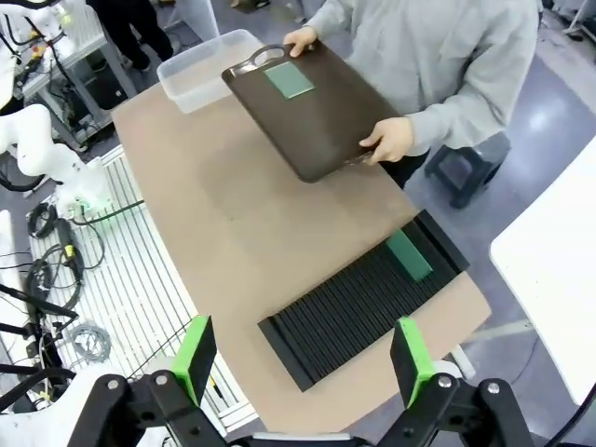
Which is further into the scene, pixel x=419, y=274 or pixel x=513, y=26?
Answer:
pixel x=419, y=274
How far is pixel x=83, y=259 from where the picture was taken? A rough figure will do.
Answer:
around 95 cm
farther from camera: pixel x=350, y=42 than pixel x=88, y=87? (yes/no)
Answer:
yes
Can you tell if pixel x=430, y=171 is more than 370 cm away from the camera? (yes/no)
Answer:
no
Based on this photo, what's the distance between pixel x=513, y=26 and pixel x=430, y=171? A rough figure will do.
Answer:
around 142 cm
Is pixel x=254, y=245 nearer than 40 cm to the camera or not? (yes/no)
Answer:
no
